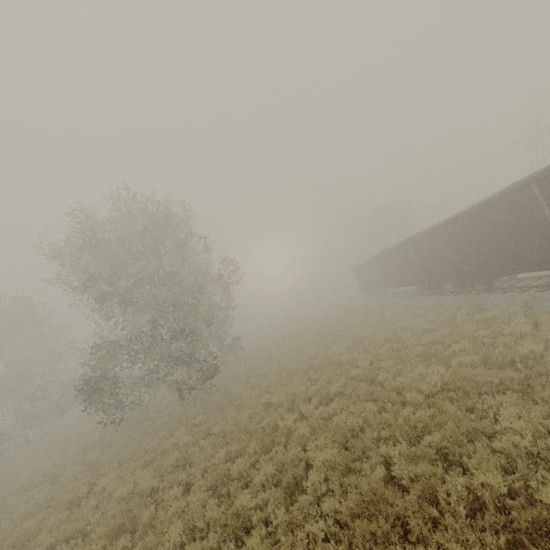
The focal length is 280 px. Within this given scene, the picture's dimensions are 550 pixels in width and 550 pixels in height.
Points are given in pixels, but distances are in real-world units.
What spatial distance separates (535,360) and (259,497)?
856 cm

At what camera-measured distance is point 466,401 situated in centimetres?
726

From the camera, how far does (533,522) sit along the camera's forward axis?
4.14m

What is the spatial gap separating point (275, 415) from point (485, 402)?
6.95 m

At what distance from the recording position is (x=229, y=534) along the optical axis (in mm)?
5953

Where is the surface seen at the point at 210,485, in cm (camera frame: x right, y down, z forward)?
(-194, 636, 832)

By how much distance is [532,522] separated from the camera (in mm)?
3836

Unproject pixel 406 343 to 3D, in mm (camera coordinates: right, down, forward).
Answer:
(6448, 3362, 13531)

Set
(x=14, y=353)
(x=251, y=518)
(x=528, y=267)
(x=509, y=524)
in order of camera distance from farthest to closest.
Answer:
1. (x=14, y=353)
2. (x=528, y=267)
3. (x=251, y=518)
4. (x=509, y=524)

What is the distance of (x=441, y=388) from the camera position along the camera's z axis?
8594mm

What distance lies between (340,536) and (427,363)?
23.8ft

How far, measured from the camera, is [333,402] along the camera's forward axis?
1030cm

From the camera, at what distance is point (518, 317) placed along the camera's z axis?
1062cm

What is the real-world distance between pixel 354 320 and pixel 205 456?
1940 cm

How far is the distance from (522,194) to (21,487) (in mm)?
27152

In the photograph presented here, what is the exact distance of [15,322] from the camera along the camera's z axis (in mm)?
27453

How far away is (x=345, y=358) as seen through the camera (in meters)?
15.1

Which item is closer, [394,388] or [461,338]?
[394,388]

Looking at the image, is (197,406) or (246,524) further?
(197,406)

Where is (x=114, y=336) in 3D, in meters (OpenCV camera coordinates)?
(-12.04, 4.62, 20.66)

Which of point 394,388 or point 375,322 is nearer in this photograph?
point 394,388

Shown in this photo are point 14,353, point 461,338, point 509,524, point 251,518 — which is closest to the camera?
point 509,524
